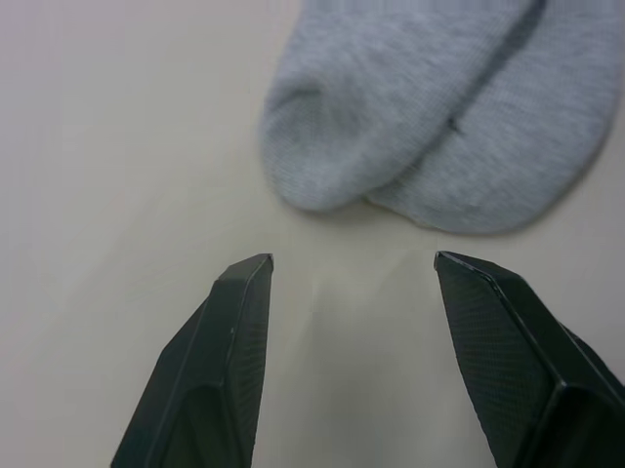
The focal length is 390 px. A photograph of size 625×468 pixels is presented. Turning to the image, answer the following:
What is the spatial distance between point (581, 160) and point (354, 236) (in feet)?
0.22

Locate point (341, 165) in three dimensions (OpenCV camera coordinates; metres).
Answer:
(0.009, -0.021, 0.120)

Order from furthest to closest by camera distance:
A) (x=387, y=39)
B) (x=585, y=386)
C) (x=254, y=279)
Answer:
1. (x=387, y=39)
2. (x=254, y=279)
3. (x=585, y=386)

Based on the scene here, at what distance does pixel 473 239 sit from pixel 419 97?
0.05 meters

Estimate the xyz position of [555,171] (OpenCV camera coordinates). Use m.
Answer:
(0.065, -0.017, 0.102)

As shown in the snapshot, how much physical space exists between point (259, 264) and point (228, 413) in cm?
3.3

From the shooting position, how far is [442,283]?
0.09m

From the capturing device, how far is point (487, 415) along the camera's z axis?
0.236 feet

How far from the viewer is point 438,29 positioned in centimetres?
10.2

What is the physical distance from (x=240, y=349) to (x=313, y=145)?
0.270ft

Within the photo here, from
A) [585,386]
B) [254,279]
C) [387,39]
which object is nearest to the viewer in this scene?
[585,386]

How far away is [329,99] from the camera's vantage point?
0.405 ft

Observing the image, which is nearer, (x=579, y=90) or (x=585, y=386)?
(x=585, y=386)

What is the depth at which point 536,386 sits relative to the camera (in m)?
0.06

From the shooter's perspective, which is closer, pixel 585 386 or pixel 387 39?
pixel 585 386

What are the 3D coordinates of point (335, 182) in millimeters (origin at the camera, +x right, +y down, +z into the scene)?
(7, -16, 120)

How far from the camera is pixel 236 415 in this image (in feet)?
0.20

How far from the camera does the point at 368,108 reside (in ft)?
0.36

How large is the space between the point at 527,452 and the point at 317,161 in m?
0.10

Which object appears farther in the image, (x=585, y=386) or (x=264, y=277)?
(x=264, y=277)

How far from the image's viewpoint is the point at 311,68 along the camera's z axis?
128 mm

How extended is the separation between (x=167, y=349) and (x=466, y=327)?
0.197 ft

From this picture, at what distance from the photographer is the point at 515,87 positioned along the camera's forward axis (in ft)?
0.34
